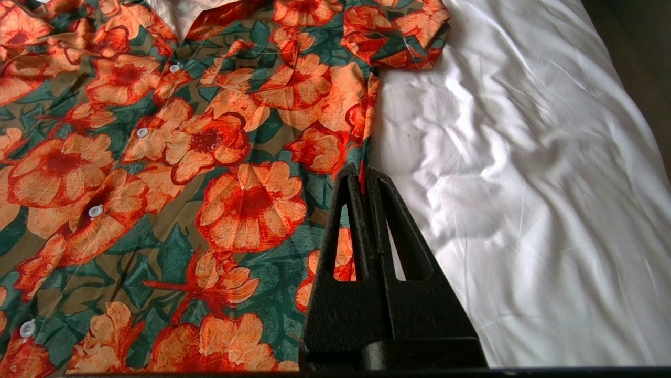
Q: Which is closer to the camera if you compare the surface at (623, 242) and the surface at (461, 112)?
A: the surface at (623, 242)
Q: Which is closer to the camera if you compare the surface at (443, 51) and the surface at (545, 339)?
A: the surface at (545, 339)
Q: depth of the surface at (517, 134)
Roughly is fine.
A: 347 mm
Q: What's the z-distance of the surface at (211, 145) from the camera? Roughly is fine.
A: 370 mm
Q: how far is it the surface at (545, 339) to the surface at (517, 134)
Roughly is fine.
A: 197 mm
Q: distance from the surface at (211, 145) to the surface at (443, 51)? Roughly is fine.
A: 304 mm
